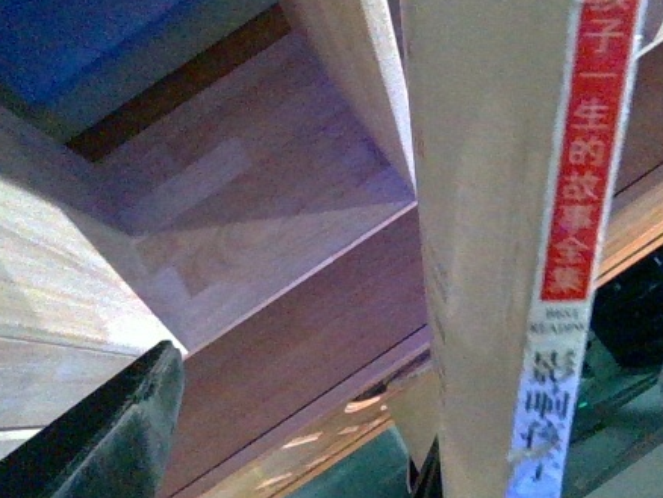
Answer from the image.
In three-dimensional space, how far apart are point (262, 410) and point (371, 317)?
196 millimeters
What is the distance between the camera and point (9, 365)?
472 millimeters
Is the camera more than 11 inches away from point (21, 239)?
yes
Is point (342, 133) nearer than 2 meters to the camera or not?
yes
